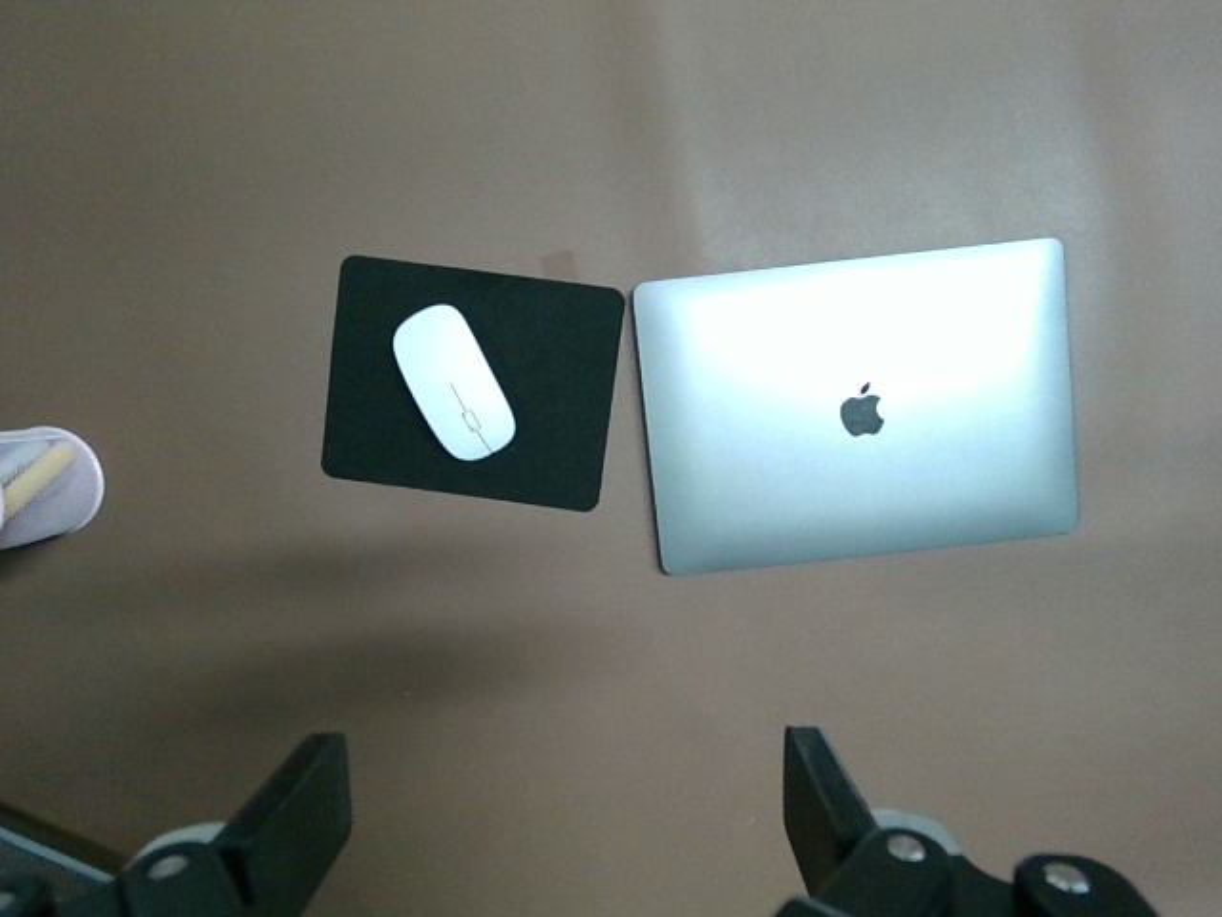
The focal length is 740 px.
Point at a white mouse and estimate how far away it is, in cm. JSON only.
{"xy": [447, 373], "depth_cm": 51.2}
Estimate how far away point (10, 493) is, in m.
0.473
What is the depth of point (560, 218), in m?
0.523
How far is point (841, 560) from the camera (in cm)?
54.2
